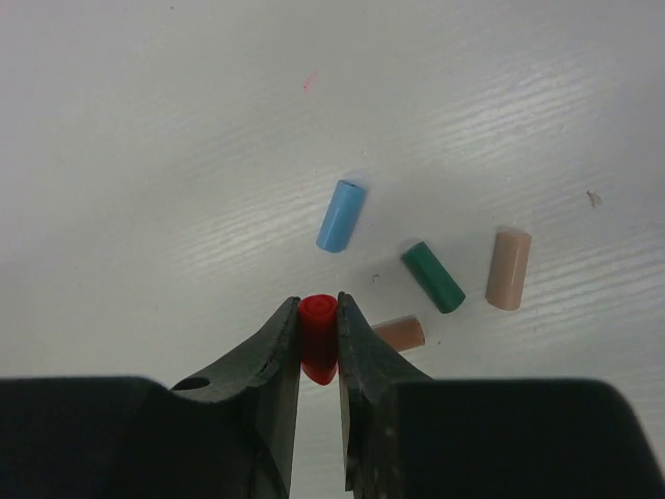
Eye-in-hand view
relative depth the point at (152, 59) wrt the point at (551, 130): 4 centimetres.
relative depth the point at (159, 31) wrt the point at (615, 483): 16 centimetres.
relative depth the point at (521, 180) wrt the point at (317, 325): 3 centimetres.
the point at (17, 298) depth (from camera): 24 centimetres.
point-to-point distance the point at (521, 180)–the point at (159, 31): 18 centimetres.
